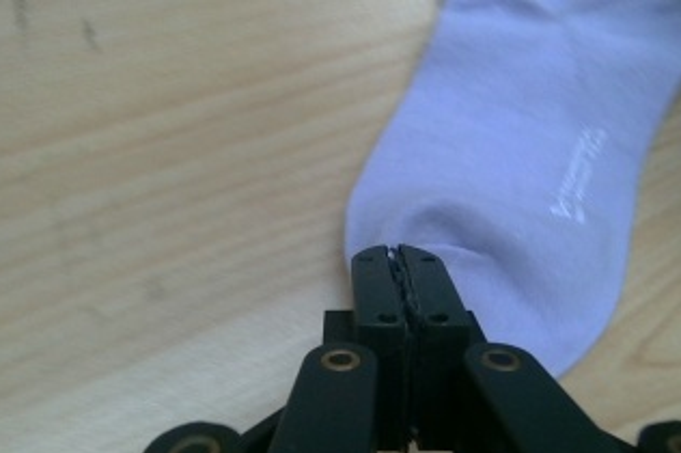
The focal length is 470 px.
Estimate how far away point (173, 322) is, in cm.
12.5
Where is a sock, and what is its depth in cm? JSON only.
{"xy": [494, 186], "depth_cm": 13.5}
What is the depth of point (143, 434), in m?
0.114
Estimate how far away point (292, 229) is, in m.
0.138
